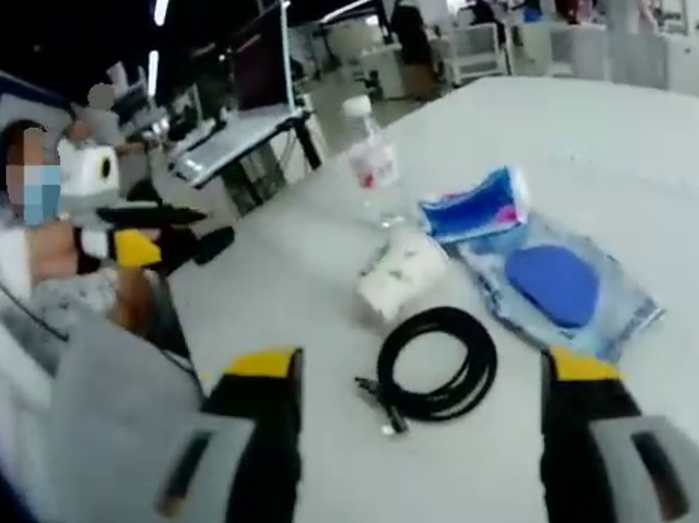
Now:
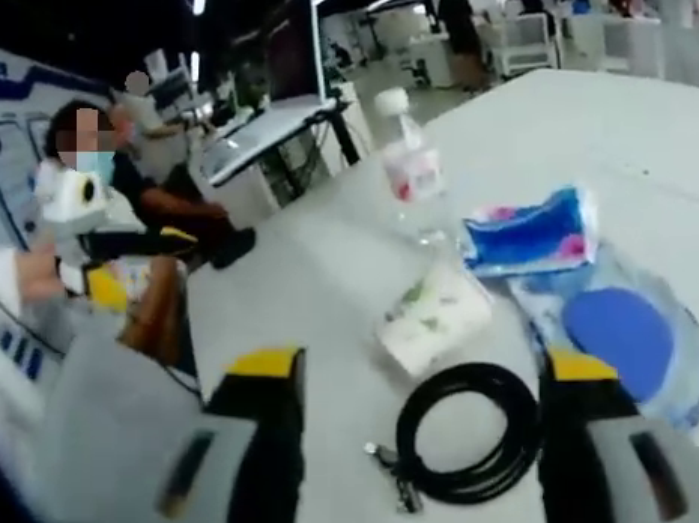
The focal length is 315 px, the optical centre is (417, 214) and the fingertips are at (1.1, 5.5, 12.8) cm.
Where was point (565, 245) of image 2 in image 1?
[501, 214]
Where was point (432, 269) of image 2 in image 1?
[396, 232]
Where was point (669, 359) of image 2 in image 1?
[596, 295]
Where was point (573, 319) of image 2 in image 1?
[513, 270]
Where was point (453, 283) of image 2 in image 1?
[413, 240]
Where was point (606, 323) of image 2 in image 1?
[540, 271]
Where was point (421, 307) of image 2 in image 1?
[389, 261]
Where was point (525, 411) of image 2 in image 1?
[481, 341]
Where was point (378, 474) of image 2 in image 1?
[365, 404]
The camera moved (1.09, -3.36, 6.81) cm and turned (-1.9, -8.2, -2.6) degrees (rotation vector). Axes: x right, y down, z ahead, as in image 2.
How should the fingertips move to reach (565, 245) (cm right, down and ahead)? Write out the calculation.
In image 1: (501, 214)
Lens distortion: too large to triangulate
Depth by eye ≈ 25.5 cm
Right of the camera ≈ 13.1 cm
Down from the camera ≈ 2.7 cm
From the fingertips = (right, down, depth) - fingertips = (13.1, 2.7, 25.5) - (1.1, 5.5, 12.8) = (12.0, -2.8, 12.7) cm
Between the fingers? no
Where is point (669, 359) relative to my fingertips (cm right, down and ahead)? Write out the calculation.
In image 1: (596, 295)
Lens distortion: too large to triangulate
Depth by eye ≈ 15.7 cm
Right of the camera ≈ 18.6 cm
Down from the camera ≈ 10.7 cm
From the fingertips = (right, down, depth) - fingertips = (18.6, 10.7, 15.7) - (1.1, 5.5, 12.8) = (17.5, 5.2, 2.9) cm
Between the fingers? no
